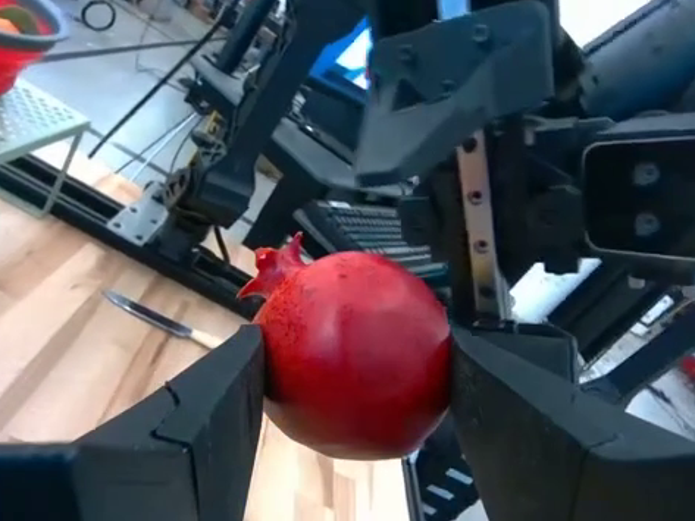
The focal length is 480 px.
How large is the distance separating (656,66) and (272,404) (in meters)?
0.217

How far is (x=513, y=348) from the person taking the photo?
18.6 cm

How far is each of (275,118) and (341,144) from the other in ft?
1.893

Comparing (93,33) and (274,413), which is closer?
(274,413)

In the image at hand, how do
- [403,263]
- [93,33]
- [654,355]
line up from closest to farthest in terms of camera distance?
[654,355]
[403,263]
[93,33]

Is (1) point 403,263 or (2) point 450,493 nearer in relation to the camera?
(2) point 450,493

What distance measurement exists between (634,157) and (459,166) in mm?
58

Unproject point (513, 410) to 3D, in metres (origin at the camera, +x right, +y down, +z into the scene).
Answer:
(0.026, 0.024, 0.077)

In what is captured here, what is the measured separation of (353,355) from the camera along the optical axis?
0.308 ft

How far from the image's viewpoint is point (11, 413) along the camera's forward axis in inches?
13.28

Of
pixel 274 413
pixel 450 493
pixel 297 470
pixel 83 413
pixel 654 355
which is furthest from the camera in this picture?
pixel 450 493

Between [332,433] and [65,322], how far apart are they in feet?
1.412

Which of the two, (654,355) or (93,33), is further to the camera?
(93,33)

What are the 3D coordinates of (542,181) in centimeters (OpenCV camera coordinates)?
(7.3, -3.0, 18.5)

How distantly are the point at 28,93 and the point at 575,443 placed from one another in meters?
0.554

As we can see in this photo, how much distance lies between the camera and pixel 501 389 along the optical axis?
0.080 meters

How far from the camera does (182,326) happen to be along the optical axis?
52.2 centimetres

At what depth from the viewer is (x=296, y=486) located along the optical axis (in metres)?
0.449

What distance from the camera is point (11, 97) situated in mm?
423

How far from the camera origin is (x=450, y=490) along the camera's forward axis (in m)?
0.740

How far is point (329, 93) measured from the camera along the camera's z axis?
1037 mm

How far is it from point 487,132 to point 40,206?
542mm

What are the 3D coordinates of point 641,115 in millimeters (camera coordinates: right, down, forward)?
(128, -64, 217)
